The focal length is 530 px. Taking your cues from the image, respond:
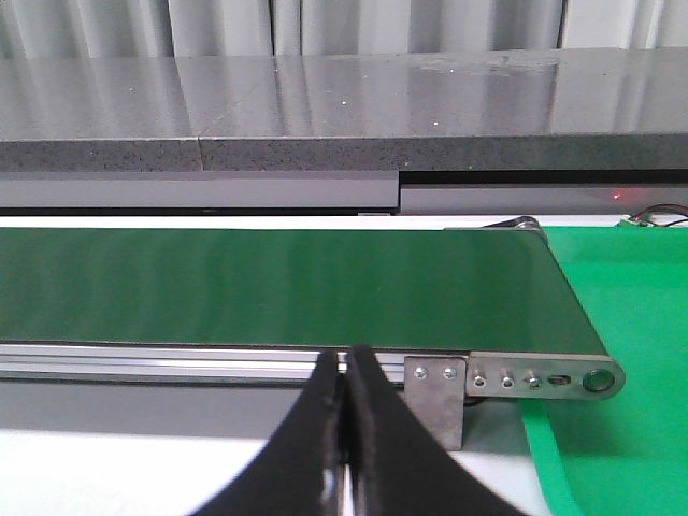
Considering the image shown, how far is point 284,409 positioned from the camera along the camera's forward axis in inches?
13.84

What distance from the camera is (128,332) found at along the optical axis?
31.3 centimetres

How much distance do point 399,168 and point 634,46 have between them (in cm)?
75.6

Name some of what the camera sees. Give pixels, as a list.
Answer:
- green mat [624,356]

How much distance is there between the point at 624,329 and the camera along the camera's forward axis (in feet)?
1.33

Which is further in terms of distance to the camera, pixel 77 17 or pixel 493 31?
pixel 77 17

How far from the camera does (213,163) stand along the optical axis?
585 mm

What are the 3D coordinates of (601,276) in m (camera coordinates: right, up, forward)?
(0.231, -0.028, 0.472)

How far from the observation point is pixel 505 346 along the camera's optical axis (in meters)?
0.29

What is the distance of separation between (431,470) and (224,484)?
0.27 meters

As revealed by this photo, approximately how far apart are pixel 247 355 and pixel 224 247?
0.13m

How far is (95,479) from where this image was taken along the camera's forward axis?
306mm

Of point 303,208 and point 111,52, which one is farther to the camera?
point 111,52

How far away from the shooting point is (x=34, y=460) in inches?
12.56

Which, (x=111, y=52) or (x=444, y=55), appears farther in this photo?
(x=111, y=52)

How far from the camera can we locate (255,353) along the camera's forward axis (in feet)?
0.98

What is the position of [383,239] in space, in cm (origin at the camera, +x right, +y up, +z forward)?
(3.3, 0.5, 40.8)

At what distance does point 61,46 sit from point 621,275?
114.4cm
